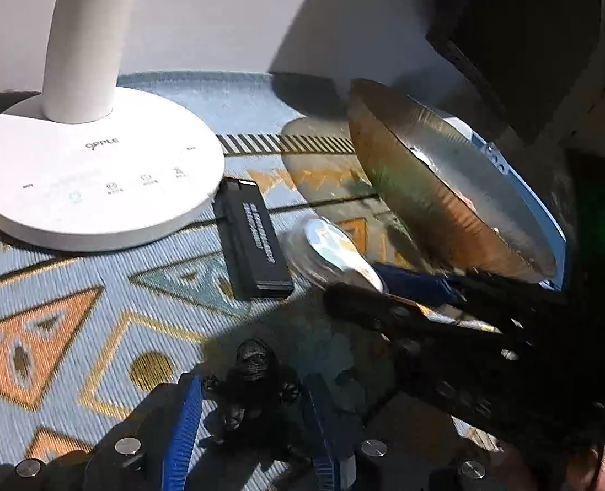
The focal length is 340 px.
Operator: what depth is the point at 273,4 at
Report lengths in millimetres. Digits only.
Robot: 263
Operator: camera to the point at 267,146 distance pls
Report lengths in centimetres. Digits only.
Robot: 27.0
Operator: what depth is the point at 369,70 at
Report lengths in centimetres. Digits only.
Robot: 42.3
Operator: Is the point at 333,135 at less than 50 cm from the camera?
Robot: Yes
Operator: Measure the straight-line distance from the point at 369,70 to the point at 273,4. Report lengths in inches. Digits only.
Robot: 7.8
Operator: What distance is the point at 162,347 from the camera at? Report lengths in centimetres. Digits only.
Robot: 12.2
